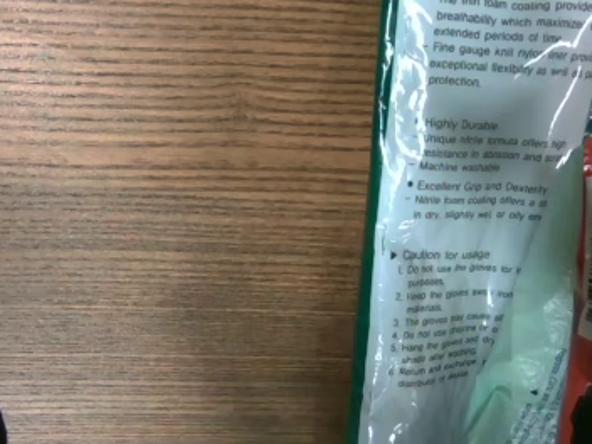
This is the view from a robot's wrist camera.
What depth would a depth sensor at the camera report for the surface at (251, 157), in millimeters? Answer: about 144 millimetres
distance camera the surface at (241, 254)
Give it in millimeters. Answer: about 151 millimetres
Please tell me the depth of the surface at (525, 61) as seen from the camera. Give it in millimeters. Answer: about 127 millimetres
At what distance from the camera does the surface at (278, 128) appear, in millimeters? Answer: about 143 millimetres
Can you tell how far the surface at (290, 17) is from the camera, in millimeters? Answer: about 136 millimetres
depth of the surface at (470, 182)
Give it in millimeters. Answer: about 134 millimetres
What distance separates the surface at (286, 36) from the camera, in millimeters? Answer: about 137 millimetres
